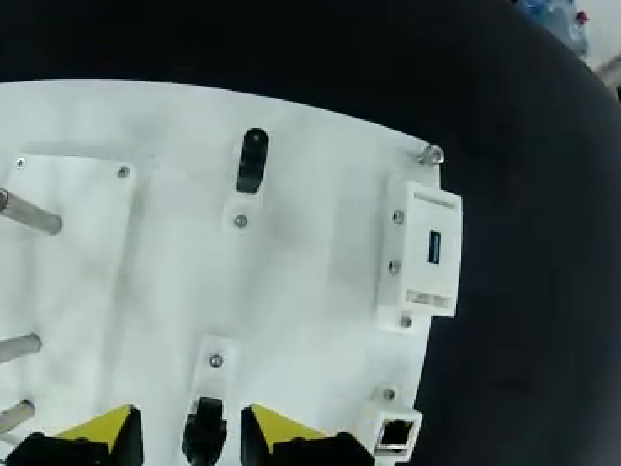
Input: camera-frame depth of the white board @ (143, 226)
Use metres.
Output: The camera sees the white board @ (143, 226) at a depth of 0.129m.
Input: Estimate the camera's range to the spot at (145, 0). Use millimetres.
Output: The spot at (145, 0) appears at a camera distance of 156mm.
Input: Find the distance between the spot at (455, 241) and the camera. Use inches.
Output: Looking through the camera, the spot at (455, 241) is about 5.4in away.
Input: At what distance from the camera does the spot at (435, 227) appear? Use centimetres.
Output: In this image, the depth of the spot at (435, 227) is roughly 13.6cm.
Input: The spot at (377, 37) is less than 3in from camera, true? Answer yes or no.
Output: no
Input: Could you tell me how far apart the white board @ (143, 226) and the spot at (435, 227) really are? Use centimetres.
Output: From the white board @ (143, 226) to the spot at (435, 227) it is 11.5cm.
